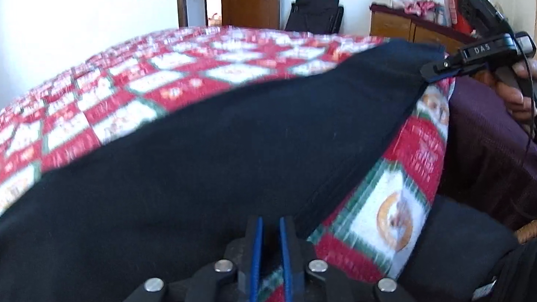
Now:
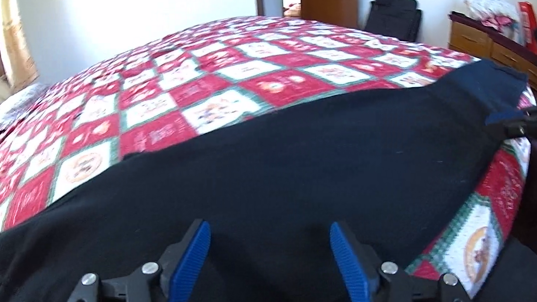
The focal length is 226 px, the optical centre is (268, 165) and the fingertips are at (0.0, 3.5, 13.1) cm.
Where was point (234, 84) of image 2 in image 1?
[139, 96]
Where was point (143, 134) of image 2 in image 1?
[60, 154]
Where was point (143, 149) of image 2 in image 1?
[59, 167]
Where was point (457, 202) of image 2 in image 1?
[360, 171]
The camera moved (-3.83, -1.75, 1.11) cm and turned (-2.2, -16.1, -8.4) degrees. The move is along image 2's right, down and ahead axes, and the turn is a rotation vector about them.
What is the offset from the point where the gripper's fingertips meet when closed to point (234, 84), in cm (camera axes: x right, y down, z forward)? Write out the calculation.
Same point in image 1: (139, 96)
Lens distortion: too large to triangulate
Depth ≈ 30.2 cm
Right of the camera ≈ -4.7 cm
Down from the camera ≈ -11.3 cm
Offset = (right, down, depth) - fingertips = (-4.7, -11.3, 30.2) - (0.0, 3.5, 13.1) = (-4.7, -14.8, 17.1) cm
Between the fingers? no
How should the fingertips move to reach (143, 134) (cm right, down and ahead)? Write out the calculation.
Same point in image 1: (60, 154)
Lens distortion: too large to triangulate
Depth ≈ 22.8 cm
Right of the camera ≈ -14.3 cm
Down from the camera ≈ -3.5 cm
Offset = (right, down, depth) - fingertips = (-14.3, -3.5, 22.8) - (0.0, 3.5, 13.1) = (-14.3, -7.0, 9.7) cm
Between the fingers? no
